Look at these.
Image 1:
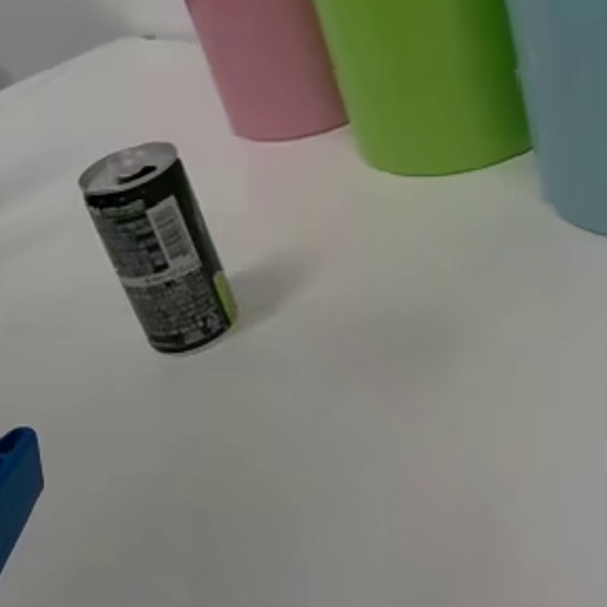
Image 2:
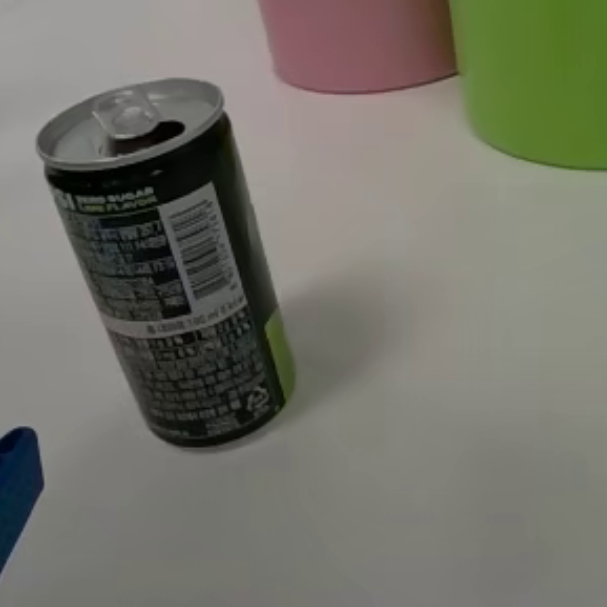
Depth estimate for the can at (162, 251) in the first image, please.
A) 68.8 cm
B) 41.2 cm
B) 41.2 cm

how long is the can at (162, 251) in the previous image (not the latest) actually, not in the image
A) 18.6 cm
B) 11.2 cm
B) 11.2 cm

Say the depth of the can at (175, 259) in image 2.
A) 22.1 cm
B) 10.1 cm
A) 22.1 cm

